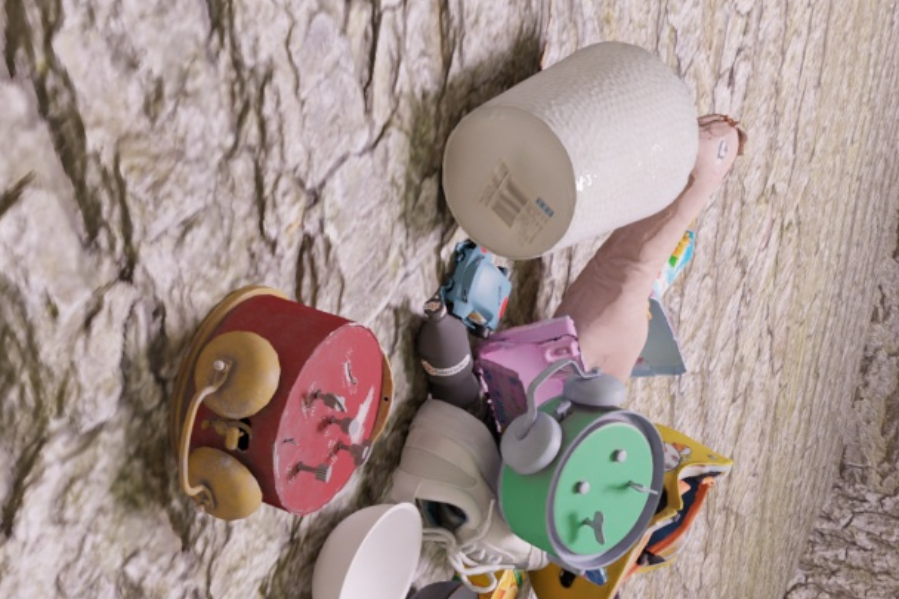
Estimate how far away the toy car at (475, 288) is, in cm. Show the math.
Edges: (491, 253), (461, 320)
True span parallel to the image plane ≈ 5.5 cm
Span in pixels = √((491 − 461)² + (320 − 253)²) = 73 px
Focal length ≈ 1360 px
Distance = focal length × true span / span in pixels = 1360 × 5.5 / 73 = 102.5 cm
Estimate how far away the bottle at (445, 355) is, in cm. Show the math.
Edges: (438, 295), (463, 409)
True span parallel to the image plane ≈ 8.4 cm
Span in pixels = √((463 − 438)² + (409 − 295)²) = 117 px
Distance = focal length × true span / span in pixels = 1360 × 8.4 / 117 = 97.6 cm
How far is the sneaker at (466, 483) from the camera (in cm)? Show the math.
Edges: (428, 398), (505, 569)
True span parallel to the image plane ≈ 14.6 cm
Span in pixels = √((505 − 428)² + (569 − 398)²) = 188 px
Distance = focal length × true span / span in pixels = 1360 × 14.6 / 188 = 105.6 cm
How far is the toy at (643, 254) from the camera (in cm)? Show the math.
Edges: (714, 113), (587, 367)
True span parallel to the image plane ≈ 23.5 cm
Span in pixels = √((714 − 587)² + (367 − 113)²) = 284 px
Distance = focal length × true span / span in pixels = 1360 × 23.5 / 284 = 112.5 cm
